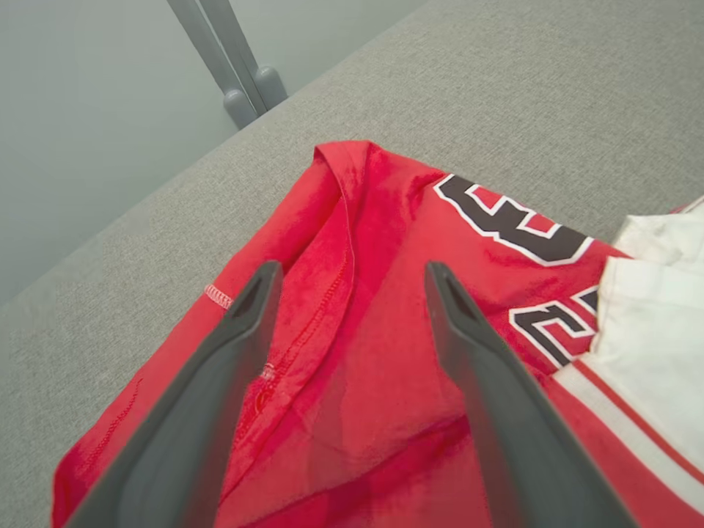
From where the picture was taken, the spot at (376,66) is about 337 millimetres away.
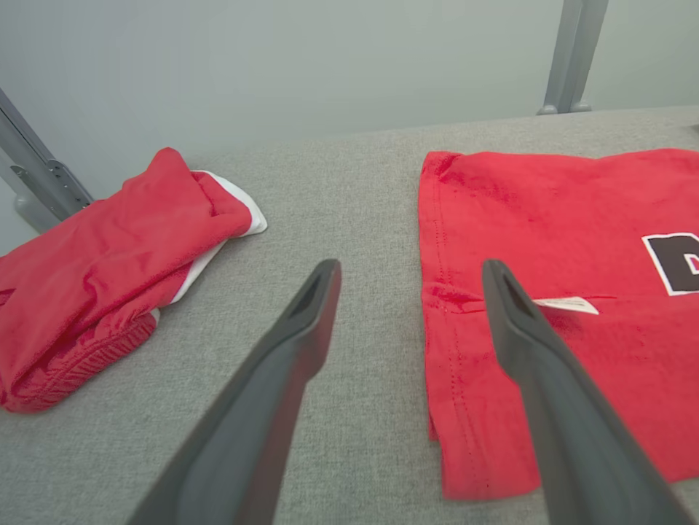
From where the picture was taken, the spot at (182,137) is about 725 millimetres away.
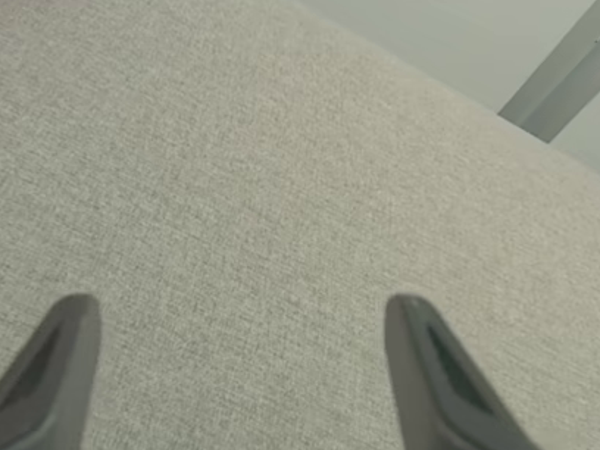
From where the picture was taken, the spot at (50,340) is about 92 millimetres away.
